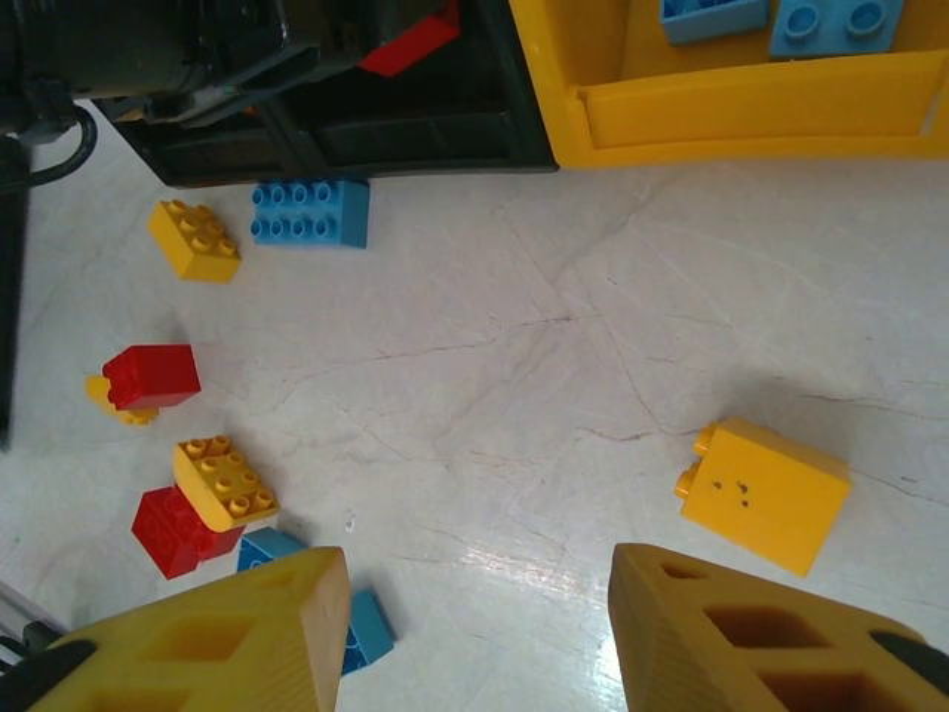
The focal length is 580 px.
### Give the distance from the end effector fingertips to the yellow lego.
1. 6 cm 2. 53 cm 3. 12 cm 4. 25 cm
3

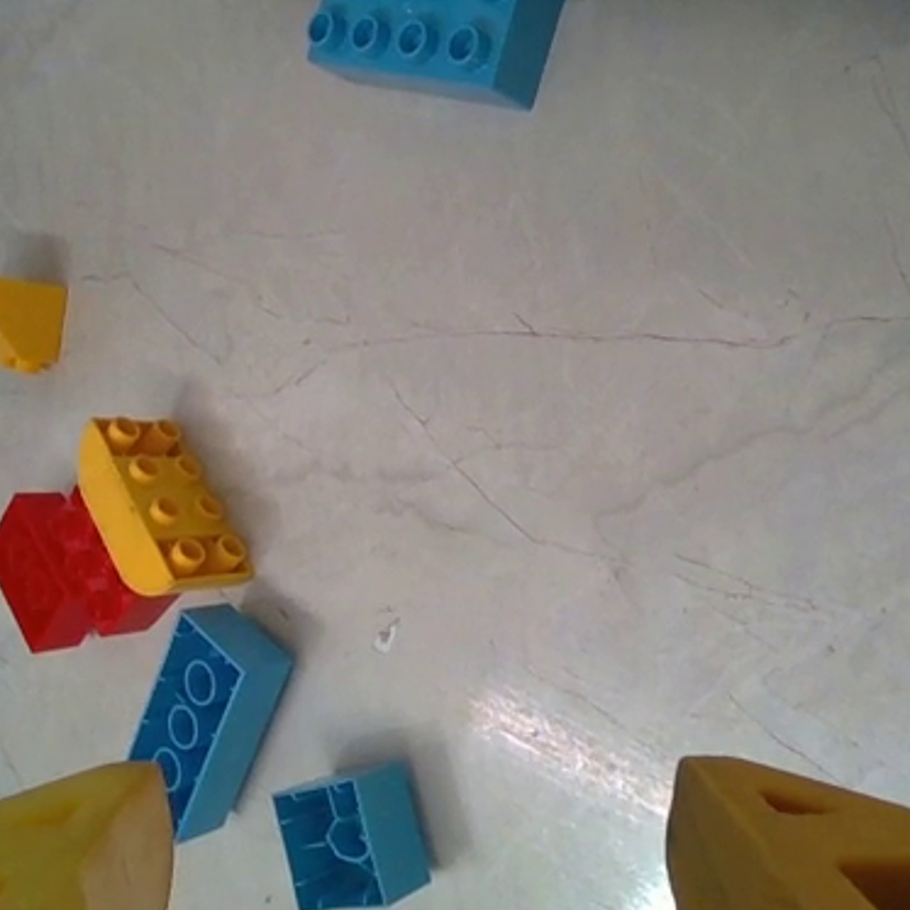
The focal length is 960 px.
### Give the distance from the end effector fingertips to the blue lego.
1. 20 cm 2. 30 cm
1

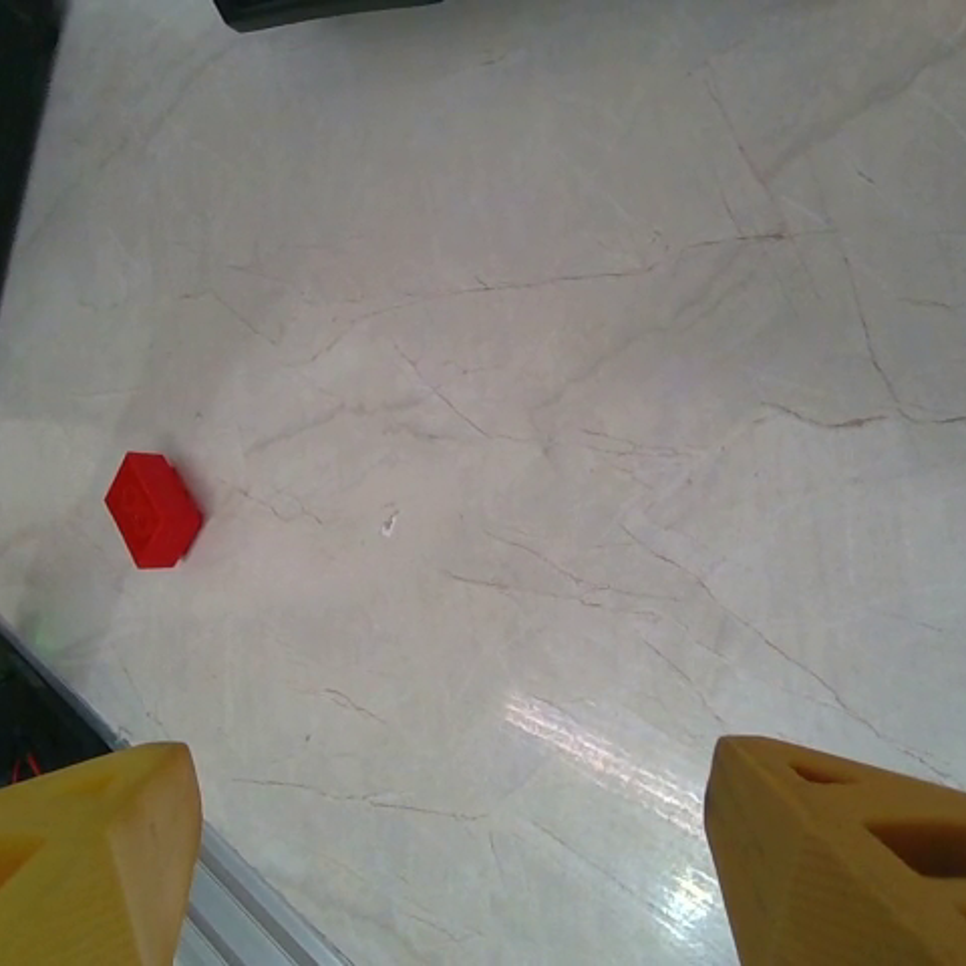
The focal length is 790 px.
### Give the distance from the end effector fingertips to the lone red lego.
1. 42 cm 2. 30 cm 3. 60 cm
2

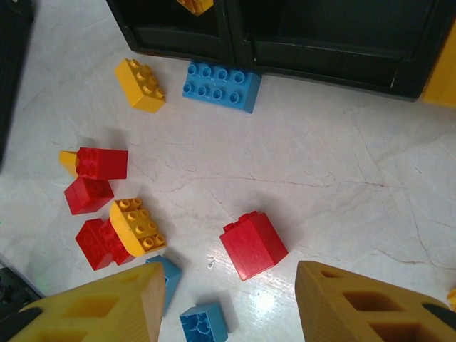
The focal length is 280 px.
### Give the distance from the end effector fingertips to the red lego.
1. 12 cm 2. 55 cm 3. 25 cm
1

